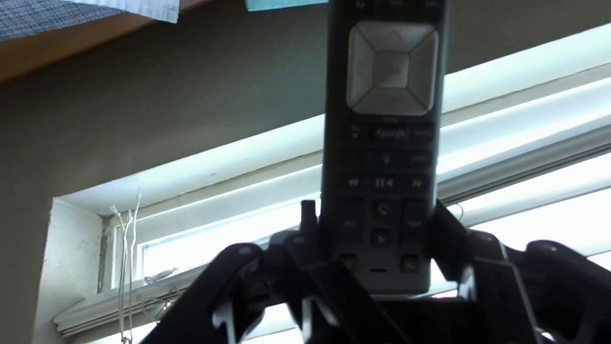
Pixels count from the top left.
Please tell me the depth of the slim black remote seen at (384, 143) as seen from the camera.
135 mm.

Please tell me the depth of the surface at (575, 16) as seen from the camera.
333 mm.

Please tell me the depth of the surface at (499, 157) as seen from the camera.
316 mm.

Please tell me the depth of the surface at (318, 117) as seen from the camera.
369 mm.

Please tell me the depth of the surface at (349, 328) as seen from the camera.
75 mm.

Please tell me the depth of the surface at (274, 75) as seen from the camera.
396 mm.

